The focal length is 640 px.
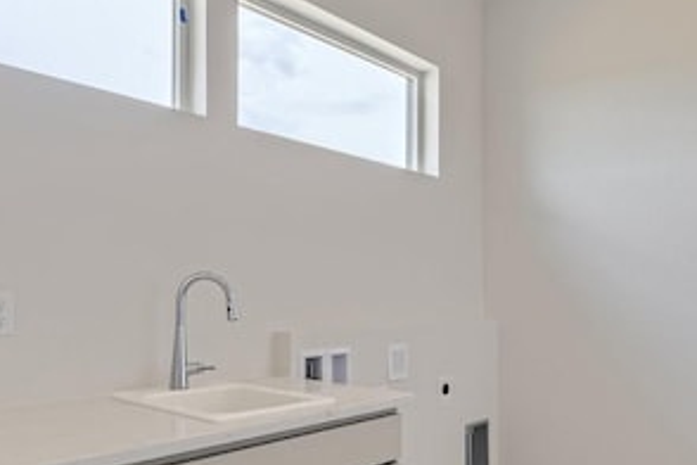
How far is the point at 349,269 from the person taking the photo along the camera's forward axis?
8.56 ft

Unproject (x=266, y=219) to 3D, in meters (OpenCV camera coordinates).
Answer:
(-0.30, -0.04, 2.28)

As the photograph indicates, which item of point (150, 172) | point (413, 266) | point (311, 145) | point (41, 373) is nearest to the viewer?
point (41, 373)

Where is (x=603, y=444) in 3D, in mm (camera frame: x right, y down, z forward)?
(1198, 1021, 3048)

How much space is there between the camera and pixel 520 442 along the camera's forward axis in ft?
10.8

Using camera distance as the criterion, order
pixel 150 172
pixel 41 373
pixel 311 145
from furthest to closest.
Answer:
pixel 311 145
pixel 150 172
pixel 41 373

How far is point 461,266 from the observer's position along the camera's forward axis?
333cm

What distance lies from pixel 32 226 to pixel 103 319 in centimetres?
32

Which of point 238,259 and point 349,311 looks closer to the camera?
point 238,259

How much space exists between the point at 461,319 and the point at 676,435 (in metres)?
1.07

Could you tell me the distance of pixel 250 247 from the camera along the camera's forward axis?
2.20m

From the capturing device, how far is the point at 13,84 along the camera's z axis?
163 centimetres

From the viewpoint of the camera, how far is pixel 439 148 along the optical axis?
10.7 feet

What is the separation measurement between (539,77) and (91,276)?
8.36ft

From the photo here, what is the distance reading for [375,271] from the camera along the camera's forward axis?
2.75 metres

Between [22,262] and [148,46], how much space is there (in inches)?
33.8

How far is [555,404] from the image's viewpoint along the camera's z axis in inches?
126

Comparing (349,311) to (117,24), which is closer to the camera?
(117,24)

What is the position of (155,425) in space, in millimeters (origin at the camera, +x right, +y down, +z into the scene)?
(-432, 431, 1353)

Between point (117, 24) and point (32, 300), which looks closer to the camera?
point (32, 300)

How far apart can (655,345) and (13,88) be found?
2.76 m

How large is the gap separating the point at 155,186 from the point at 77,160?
0.83 feet

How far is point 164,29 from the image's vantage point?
2.16 metres
